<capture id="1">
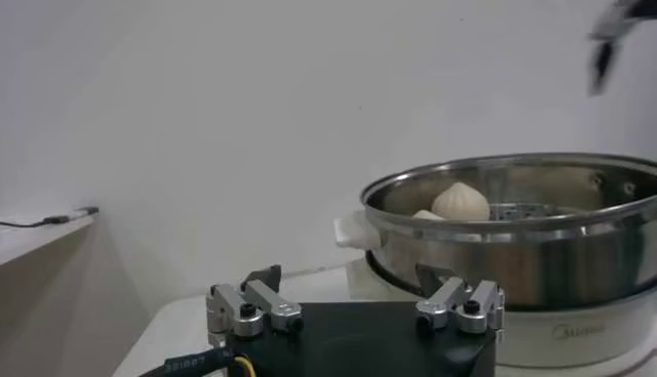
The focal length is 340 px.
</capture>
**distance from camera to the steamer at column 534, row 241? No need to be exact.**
Approximately 24 cm

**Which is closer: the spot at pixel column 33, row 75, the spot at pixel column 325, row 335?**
The spot at pixel column 325, row 335

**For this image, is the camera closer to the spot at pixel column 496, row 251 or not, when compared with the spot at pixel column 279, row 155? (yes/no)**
Yes

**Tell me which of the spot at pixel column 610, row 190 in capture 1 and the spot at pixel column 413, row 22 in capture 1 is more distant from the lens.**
The spot at pixel column 413, row 22 in capture 1

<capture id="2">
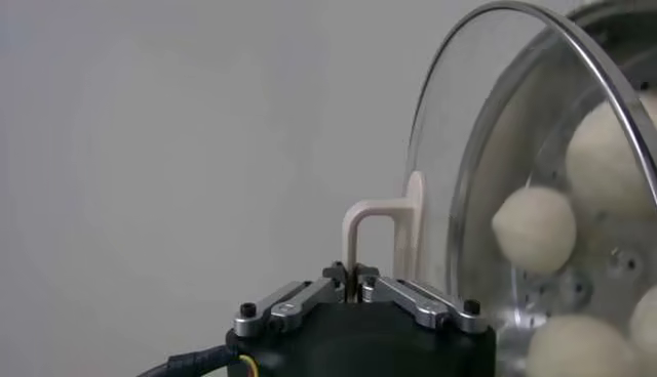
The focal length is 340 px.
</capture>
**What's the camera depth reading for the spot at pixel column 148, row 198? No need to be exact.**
Approximately 56 cm

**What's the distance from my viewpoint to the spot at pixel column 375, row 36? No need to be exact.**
Approximately 52 cm

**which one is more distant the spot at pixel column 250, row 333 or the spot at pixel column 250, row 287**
The spot at pixel column 250, row 287

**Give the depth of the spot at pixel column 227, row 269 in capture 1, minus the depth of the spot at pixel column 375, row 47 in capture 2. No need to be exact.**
18 cm

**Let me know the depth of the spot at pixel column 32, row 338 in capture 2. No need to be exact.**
Approximately 59 cm

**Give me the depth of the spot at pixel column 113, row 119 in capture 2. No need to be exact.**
Approximately 55 cm

